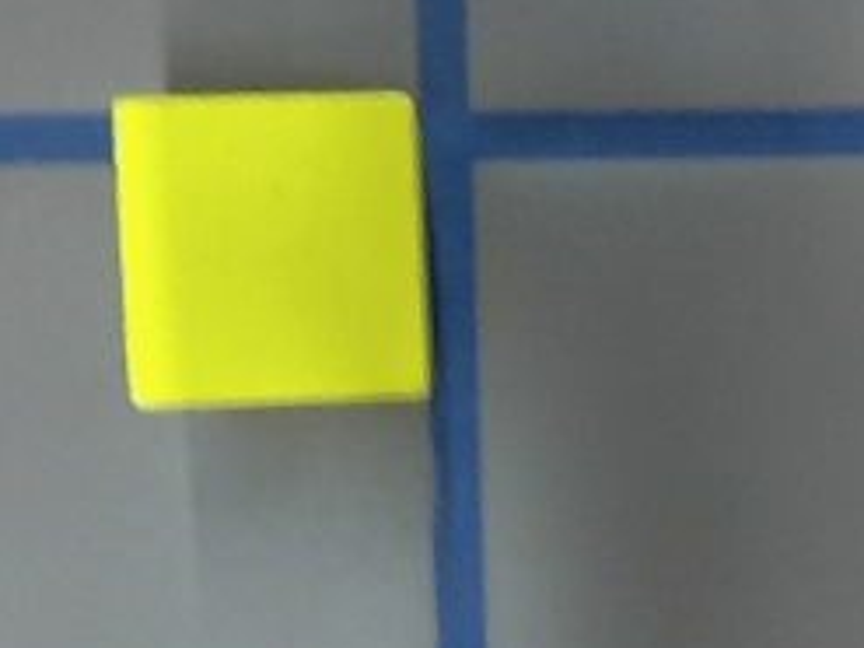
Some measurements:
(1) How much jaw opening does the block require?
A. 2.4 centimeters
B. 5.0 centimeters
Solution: B
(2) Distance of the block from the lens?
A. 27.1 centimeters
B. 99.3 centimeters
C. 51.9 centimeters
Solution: A
